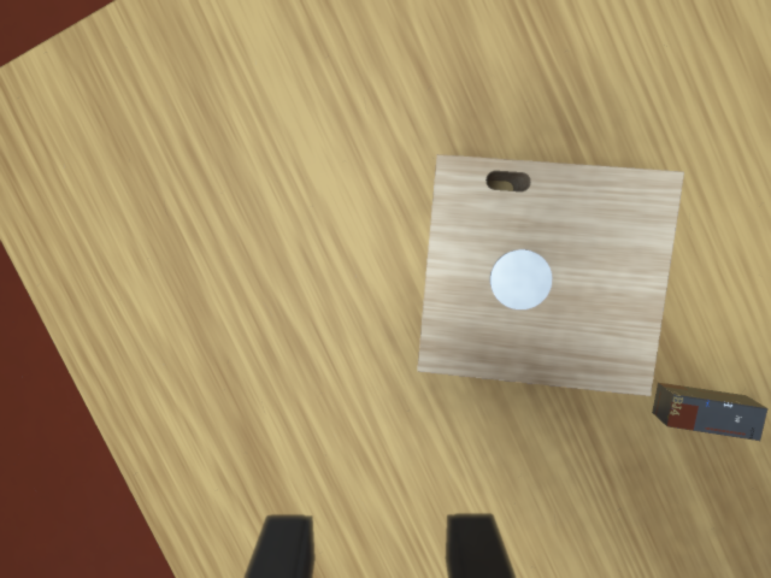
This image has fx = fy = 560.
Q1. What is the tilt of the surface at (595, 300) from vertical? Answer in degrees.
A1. 90

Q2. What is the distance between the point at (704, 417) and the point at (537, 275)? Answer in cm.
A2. 16.3

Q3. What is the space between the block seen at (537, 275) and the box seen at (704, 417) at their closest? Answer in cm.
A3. 3.6

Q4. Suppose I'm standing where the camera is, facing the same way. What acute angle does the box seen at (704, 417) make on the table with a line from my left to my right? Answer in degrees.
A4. 7

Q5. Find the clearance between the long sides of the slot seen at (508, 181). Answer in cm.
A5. 1.1

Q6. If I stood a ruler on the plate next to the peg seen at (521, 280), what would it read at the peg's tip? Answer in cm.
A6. 0.7

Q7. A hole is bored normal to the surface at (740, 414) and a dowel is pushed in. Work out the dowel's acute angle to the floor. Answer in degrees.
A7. 90

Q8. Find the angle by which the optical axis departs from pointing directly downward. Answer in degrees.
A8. 9

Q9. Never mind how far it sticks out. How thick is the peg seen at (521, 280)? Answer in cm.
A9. 3.3

